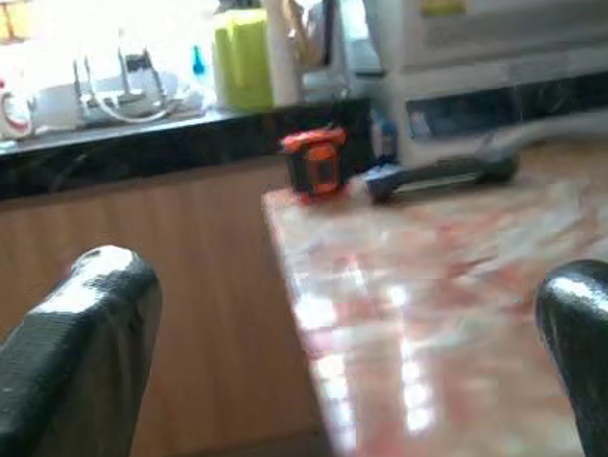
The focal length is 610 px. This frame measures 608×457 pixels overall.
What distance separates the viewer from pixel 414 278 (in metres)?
0.482

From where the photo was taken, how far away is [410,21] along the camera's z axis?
103.4 centimetres

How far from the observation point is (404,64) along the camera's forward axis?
1.070 m

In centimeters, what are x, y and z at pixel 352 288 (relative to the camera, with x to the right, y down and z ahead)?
(3.8, 4.8, 47.6)

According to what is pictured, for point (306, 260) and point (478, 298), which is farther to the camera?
point (306, 260)

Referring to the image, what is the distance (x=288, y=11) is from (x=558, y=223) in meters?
0.854

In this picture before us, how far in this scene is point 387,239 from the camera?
588mm

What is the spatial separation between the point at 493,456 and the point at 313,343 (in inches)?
5.81

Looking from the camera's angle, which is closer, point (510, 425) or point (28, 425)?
point (28, 425)

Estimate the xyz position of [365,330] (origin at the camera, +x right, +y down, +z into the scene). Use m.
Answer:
(0.041, 0.068, 0.403)

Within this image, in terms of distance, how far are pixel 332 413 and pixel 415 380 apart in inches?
2.13

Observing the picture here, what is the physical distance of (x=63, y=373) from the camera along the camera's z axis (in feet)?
0.218

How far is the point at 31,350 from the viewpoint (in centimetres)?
7.0

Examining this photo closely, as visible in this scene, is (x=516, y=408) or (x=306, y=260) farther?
(x=306, y=260)

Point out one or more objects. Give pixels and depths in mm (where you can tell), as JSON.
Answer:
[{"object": "dark worktop", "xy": [58, 146]}, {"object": "yellow jug", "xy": [239, 61], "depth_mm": 1285}]

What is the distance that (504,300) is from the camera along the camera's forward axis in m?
0.423

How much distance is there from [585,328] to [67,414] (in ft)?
0.237

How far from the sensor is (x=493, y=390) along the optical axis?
319 mm
